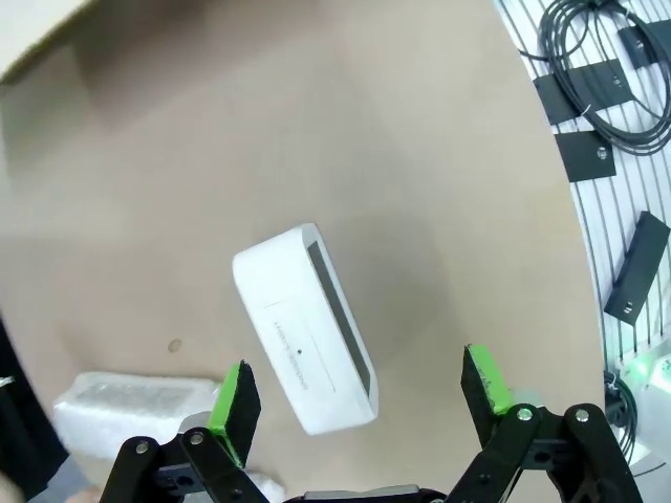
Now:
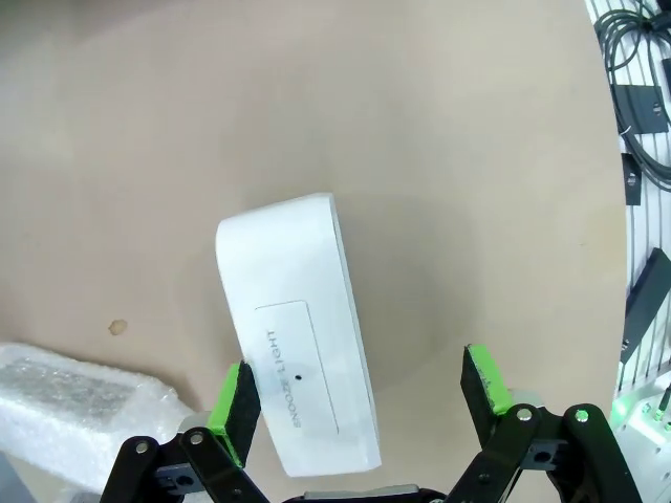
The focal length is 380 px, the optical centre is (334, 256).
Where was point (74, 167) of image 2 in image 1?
[125, 230]
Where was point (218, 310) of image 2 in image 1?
[248, 320]
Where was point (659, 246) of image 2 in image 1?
[647, 209]
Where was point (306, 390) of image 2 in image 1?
[306, 360]
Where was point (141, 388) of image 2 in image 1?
[197, 387]
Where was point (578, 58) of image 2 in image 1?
[500, 68]
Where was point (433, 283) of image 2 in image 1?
[405, 276]
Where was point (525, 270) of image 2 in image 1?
[482, 254]
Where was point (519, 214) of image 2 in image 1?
[467, 210]
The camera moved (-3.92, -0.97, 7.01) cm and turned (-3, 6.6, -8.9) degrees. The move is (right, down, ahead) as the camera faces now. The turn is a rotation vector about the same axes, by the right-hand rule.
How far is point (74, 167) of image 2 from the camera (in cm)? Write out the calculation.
In image 1: (125, 230)
Lens distortion: too large to triangulate
Estimated depth: about 19.8 cm
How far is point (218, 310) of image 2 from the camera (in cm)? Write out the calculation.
In image 1: (248, 320)
Lens distortion: small
With the camera's turn undone = (248, 320) rotated by (3, -6.6, 8.9) degrees = (194, 284)
Disparity in y = 284 - 310 = -26 px
Pixels from centre = 284 - 256 = 28 px
Depth = (focal length * move down - pixels from centre * move ahead) / disparity = (380 * (-0.97) - 28 * 7.01) / (-26) = (-368.6 - 196.28) / (-26) = -564.88 / (-26) = 21.7 cm
